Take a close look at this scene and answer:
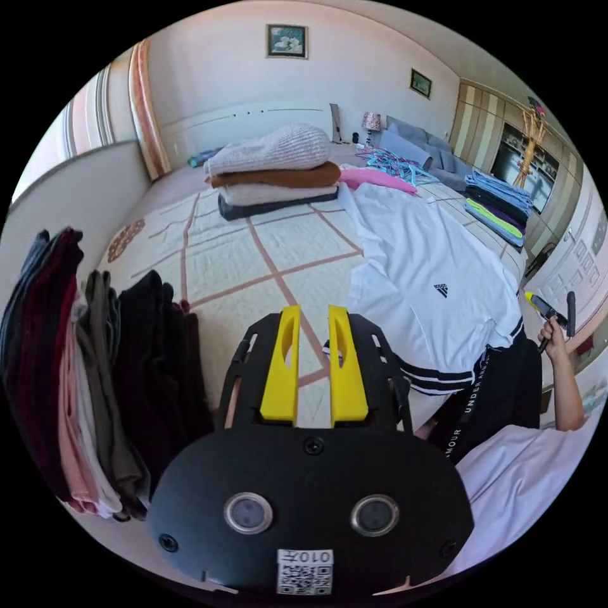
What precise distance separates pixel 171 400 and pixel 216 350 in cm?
13.4

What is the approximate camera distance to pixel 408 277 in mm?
336

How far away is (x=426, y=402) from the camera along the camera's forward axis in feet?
0.770

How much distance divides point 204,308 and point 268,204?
0.366 metres

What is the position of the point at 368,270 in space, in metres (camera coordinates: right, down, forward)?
(0.132, -0.086, 0.359)

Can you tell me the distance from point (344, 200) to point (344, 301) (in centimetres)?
41.8

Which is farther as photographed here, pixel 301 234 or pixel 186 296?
pixel 301 234

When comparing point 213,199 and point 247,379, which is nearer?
point 247,379

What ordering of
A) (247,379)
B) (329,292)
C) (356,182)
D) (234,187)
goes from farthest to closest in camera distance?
(356,182) → (234,187) → (329,292) → (247,379)

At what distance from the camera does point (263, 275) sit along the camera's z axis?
14.06 inches

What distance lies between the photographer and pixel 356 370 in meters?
0.077

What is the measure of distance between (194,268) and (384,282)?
1.425 ft

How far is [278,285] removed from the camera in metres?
0.340

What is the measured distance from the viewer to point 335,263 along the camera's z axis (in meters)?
0.373

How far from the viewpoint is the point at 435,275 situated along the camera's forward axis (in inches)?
13.62

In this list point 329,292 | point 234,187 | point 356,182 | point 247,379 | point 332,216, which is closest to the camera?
point 247,379

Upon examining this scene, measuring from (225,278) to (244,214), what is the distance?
9.88 inches

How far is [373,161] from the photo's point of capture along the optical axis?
84.4cm

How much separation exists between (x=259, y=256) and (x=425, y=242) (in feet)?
1.479

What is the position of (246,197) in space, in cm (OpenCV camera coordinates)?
(-16.9, -31.9, 43.0)

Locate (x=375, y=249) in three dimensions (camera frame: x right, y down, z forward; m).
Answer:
(0.158, -0.139, 0.377)

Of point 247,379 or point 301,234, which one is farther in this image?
point 301,234

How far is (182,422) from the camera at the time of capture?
14.1 cm
